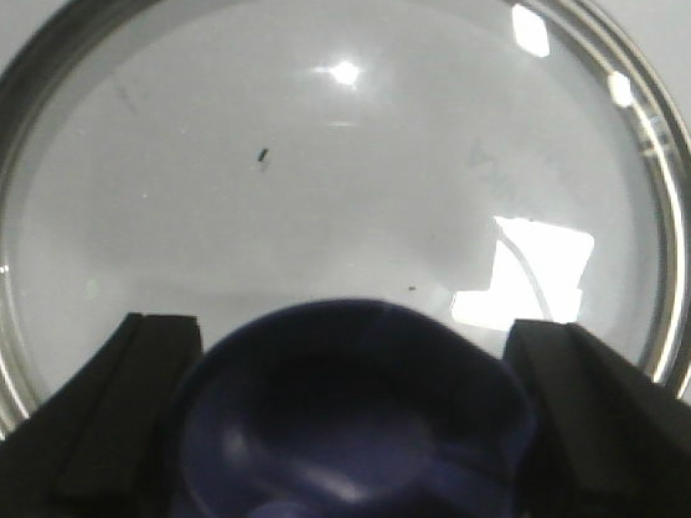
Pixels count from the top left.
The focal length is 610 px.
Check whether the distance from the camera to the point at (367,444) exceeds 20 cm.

Nope.

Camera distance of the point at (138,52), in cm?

13.1 cm.

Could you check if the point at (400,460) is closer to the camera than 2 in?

Nope.

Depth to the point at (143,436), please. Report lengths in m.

0.083 m.

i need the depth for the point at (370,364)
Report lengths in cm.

9.0 cm.

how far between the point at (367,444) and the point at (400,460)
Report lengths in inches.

0.2 in.

